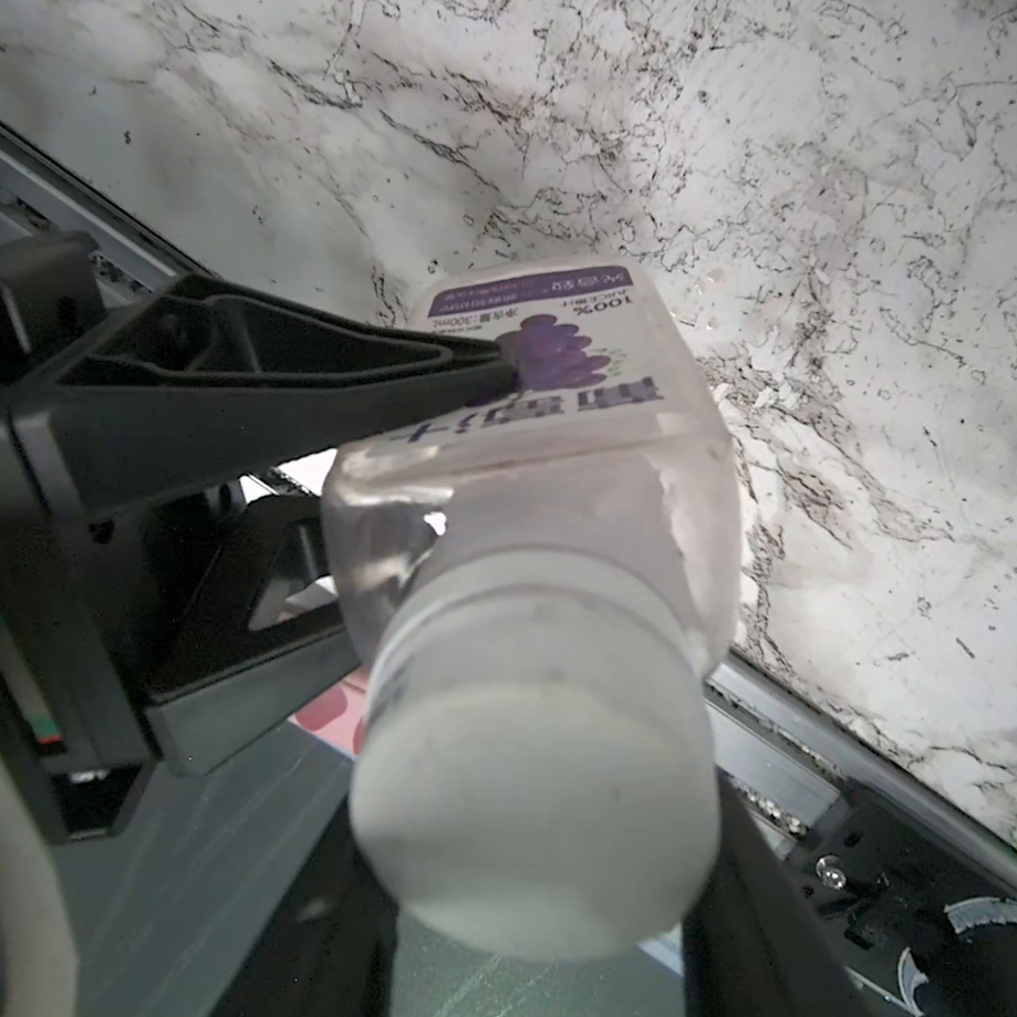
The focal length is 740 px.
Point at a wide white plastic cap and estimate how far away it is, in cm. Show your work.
Position in the image: (533, 778)
Edge pixels: (361, 754), (712, 754)
Size in the image = 712 − 361 = 351 px
Physical size ≈ 3.6 cm
Distance from the camera = focal length × physical size ÷ size in the image = 740 × 3.6 ÷ 351 = 7.6 cm
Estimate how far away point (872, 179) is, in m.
0.268
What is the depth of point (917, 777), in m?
0.328
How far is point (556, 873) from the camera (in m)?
0.075
